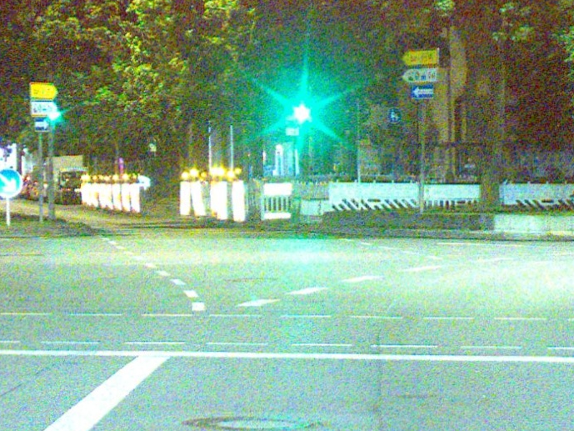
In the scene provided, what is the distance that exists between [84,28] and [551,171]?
14525mm

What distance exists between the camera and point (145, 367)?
21666mm

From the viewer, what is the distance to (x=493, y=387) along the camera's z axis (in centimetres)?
2007

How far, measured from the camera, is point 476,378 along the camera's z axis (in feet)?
68.5

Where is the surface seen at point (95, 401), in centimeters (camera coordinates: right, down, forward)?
(-125, 121, 1864)

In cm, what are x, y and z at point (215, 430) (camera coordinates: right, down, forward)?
(-42, 125, 1665)

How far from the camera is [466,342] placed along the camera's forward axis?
24796 mm

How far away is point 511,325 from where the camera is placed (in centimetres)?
2730

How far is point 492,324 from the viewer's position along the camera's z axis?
27.4 m

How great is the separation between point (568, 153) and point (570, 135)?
796 mm

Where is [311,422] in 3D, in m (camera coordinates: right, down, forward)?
(0.15, 1.24, 17.21)

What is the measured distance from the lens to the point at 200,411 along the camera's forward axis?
58.4 feet

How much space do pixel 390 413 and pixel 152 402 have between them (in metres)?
1.66

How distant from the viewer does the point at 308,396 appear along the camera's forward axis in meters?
18.9

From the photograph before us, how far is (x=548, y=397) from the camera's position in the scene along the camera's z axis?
1911 cm
